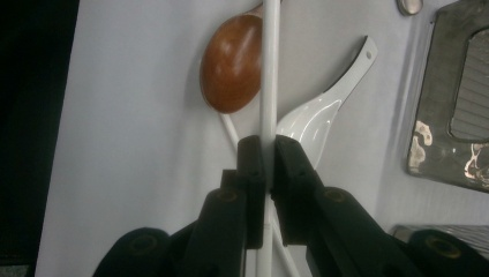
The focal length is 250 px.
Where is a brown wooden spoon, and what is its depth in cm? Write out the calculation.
Position in the image: (231, 64)
Opposite edges: (229, 113), (231, 18)
Size in the image = √((231 - 229)² + (113 - 18)²) = 95 px
Physical size ≈ 5.6 cm
Distance from the camera = focal length × physical size / size in the image = 250 × 5.6 / 95 = 14.7 cm
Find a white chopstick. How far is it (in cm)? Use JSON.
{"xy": [269, 69], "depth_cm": 9.0}
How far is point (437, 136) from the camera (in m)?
0.20
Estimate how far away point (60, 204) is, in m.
0.14
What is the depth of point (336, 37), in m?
0.19
